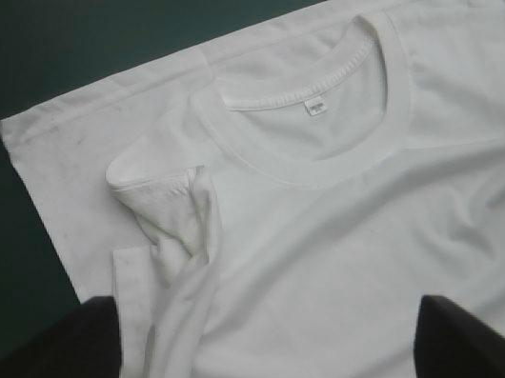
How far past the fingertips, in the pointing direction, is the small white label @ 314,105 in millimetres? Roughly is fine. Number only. 294
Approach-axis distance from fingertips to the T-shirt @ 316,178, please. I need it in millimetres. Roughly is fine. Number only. 260
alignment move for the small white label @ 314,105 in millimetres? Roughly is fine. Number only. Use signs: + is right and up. (40, 11)
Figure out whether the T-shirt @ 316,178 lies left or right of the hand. right
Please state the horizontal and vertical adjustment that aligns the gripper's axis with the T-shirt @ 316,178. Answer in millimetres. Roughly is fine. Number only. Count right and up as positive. (40, -42)
